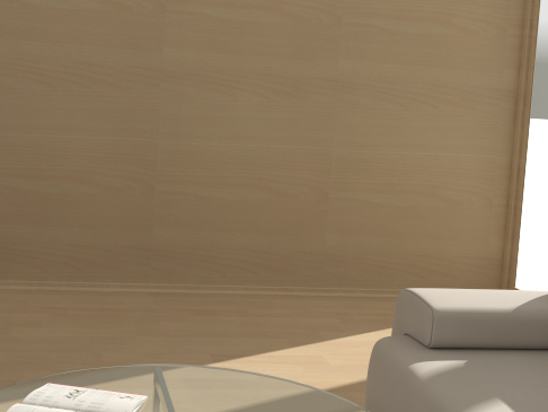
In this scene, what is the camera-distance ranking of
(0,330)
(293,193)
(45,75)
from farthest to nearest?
1. (293,193)
2. (45,75)
3. (0,330)

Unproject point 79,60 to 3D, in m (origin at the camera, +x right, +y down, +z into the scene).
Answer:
(-1.05, -0.79, 5.33)

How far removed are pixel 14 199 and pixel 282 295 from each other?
5.25ft

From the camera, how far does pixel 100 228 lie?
18.1 feet

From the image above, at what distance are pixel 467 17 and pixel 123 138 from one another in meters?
2.09

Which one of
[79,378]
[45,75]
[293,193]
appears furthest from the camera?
[293,193]

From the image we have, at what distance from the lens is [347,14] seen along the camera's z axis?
561cm

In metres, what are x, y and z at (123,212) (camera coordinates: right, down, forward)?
(-0.83, 0.04, 5.52)

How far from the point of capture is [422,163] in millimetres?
5850

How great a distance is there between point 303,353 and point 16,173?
1871 millimetres

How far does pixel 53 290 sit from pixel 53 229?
0.33 meters

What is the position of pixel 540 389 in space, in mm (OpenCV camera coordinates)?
(791, 543, 3073)

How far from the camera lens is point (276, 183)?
224 inches

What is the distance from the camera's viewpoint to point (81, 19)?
5.30 m

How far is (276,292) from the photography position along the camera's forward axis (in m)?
5.77

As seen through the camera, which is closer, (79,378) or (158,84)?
(79,378)

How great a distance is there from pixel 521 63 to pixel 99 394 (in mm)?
3845

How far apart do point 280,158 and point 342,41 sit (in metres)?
0.75

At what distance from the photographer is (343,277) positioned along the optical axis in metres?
5.86

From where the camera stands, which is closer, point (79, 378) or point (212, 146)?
point (79, 378)

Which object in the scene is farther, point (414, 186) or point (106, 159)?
point (414, 186)

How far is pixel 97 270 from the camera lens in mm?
5540

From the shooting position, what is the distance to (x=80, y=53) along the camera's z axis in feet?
17.5
